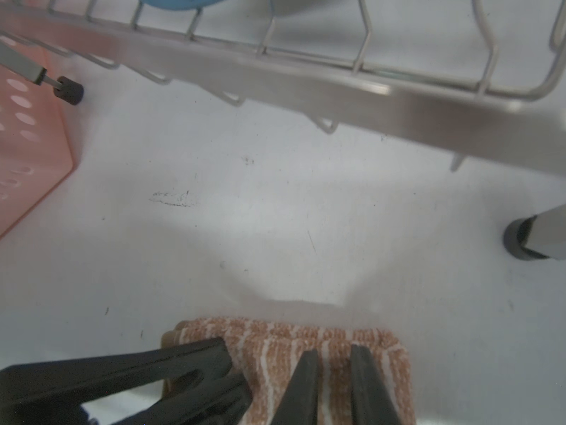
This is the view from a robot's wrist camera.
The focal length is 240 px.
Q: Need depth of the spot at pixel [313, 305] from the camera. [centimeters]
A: 11.7 centimetres
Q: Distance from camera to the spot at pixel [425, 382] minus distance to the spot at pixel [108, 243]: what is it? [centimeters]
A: -8.4 centimetres
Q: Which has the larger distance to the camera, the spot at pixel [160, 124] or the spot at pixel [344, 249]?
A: The spot at pixel [160, 124]
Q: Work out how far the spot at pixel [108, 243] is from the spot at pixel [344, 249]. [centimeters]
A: 16.2 centimetres
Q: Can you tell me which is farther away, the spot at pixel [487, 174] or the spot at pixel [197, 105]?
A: The spot at pixel [197, 105]
